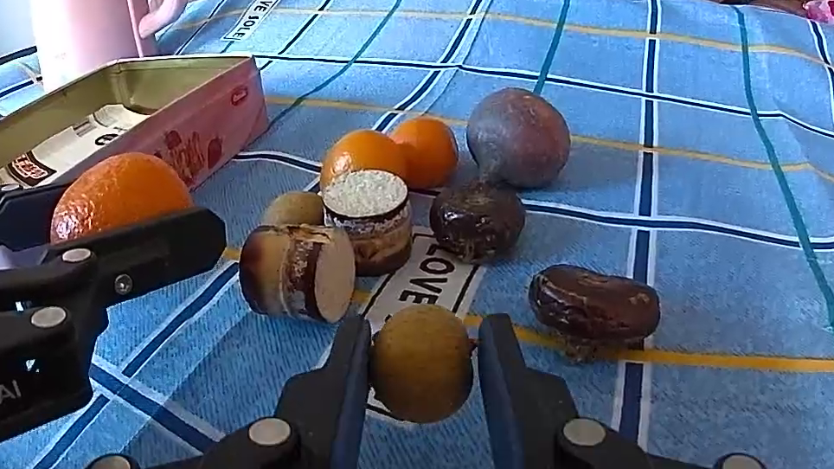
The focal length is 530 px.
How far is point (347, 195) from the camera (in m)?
0.199
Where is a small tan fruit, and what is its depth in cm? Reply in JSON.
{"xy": [420, 352], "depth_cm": 10.8}
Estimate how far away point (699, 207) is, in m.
0.224
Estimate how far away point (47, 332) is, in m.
0.071
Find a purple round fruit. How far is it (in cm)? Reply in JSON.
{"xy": [516, 133], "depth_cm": 23.0}
